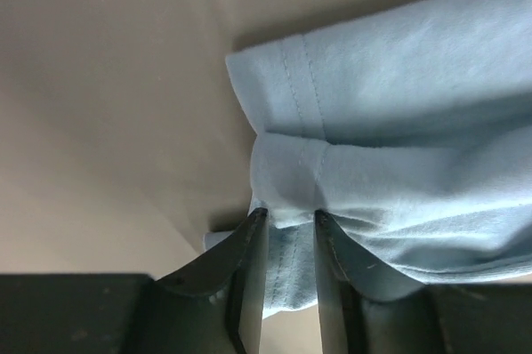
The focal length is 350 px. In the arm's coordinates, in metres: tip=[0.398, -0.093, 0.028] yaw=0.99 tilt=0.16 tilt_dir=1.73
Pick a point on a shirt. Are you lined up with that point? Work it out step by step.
Shirt: at (425, 135)
Where the gripper would land: (289, 216)
Gap right in the image ≈ 0.045 m
Gap up in the image ≈ 0.045 m
Image right, in the arm's axes = (cos(yaw), sin(yaw)) = (cos(0.99), sin(0.99)) = (0.549, 0.836)
Image up, in the arm's axes = (-sin(yaw), cos(yaw)) = (-0.836, 0.549)
Move = gap right × image right + gap up × image up = 0.045 × (0.549, 0.836) + 0.045 × (-0.836, 0.549) = (-0.013, 0.062) m
Target = tip + move = (0.398, -0.093) + (-0.013, 0.062) = (0.385, -0.031) m
Distance to move = √((-0.013)² + 0.062²) = 0.063 m
Lined up (within 0.02 m)? 0.063 ≥ 0.02, so no
